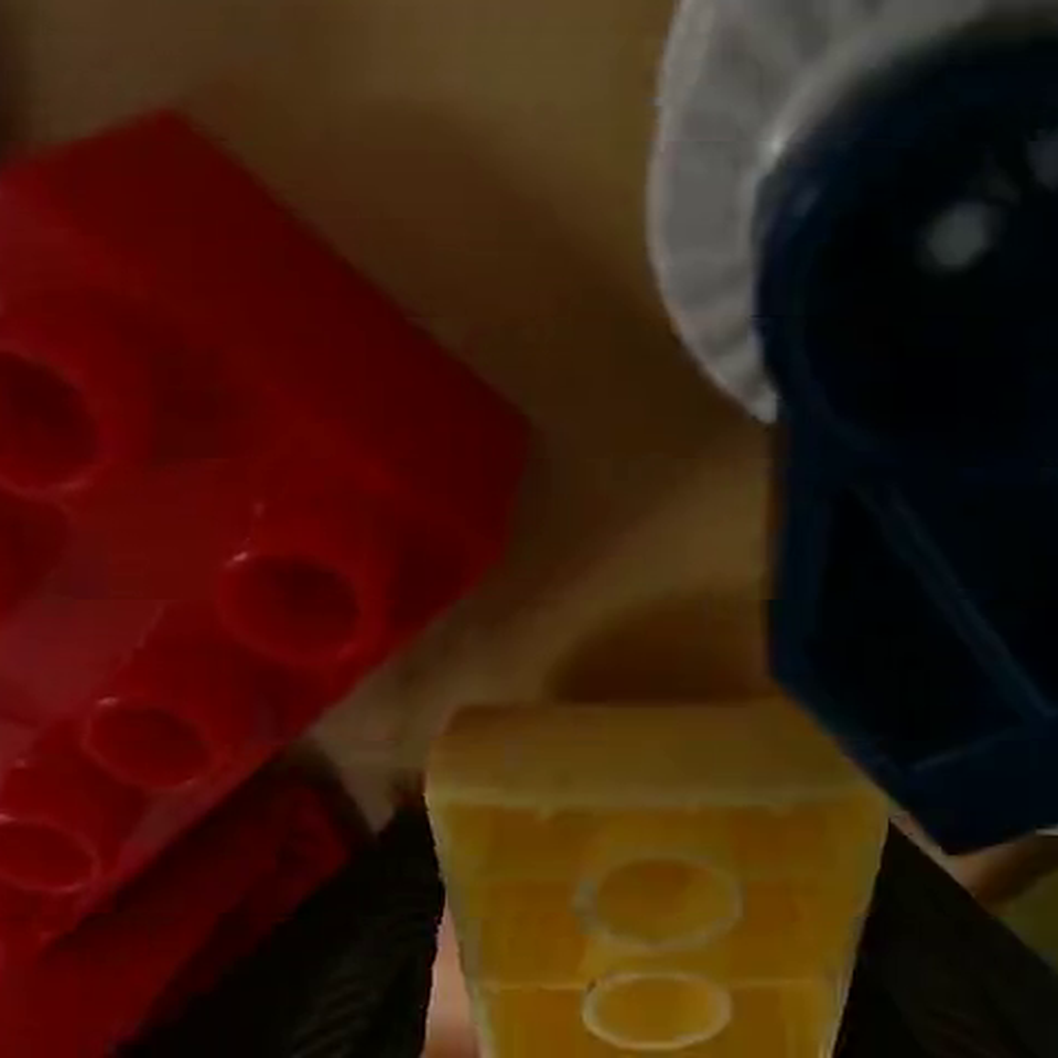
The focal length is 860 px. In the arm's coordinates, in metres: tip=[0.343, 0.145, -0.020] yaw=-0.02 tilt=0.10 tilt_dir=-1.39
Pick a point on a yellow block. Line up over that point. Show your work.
Yellow block: pixel (662, 884)
Spot straight below the gripper: (629, 849)
Error right in the picture: about 0.003 m
Error up in the picture: about 0.019 m (measured parallel to the ground, though from here the point appears below the landing spot)
Picture right, in the arm's axes = (cos(yaw), sin(yaw)) = (cos(-0.02), sin(-0.02)) = (1.000, -0.020)
Picture up, in the arm's axes = (-sin(yaw), cos(yaw)) = (0.020, 1.000)
Move = error right * picture right + error up * picture up = 0.003 * (1.000, -0.020) + 0.019 * (0.020, 1.000) = (0.003, 0.019) m
Target = tip + move = (0.343, 0.145) + (0.003, 0.019) = (0.346, 0.164) m
Distance to move = sqrt(0.003^2 + 0.019^2) = 0.019 m
Lined up to begin with (within 0.02 m)? 0.019 < 0.02, so yes
